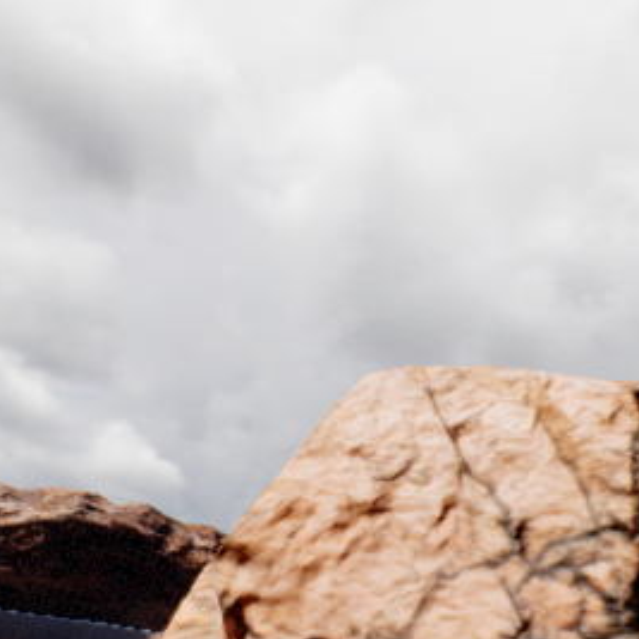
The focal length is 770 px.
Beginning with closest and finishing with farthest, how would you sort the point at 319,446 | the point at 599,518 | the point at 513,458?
1. the point at 599,518
2. the point at 513,458
3. the point at 319,446

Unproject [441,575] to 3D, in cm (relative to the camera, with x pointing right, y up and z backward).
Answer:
(782, -1670, -4740)

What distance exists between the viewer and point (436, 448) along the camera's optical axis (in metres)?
55.0

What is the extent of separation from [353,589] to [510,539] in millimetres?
10732

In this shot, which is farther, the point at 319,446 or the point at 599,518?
the point at 319,446

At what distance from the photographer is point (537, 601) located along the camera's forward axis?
4468cm

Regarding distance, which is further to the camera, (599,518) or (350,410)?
(350,410)

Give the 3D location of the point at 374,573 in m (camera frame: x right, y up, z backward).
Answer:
(3.62, -16.94, -48.53)

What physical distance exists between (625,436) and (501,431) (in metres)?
8.76

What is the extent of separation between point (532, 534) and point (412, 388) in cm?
1621

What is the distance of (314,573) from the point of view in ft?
161

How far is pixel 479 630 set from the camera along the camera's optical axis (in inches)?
1715

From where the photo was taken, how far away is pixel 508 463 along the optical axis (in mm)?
52089

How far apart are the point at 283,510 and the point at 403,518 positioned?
8.31m

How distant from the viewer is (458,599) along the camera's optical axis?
45657 mm

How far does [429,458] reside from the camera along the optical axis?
179 ft

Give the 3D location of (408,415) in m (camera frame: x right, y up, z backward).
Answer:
(6.75, -7.75, -57.72)

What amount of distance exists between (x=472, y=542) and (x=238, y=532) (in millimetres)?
15827

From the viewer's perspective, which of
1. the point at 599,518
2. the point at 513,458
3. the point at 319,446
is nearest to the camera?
the point at 599,518

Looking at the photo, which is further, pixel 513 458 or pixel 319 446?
pixel 319 446

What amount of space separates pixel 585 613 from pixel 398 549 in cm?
1230

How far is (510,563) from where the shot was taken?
4709cm

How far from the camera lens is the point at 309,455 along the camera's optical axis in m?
57.2
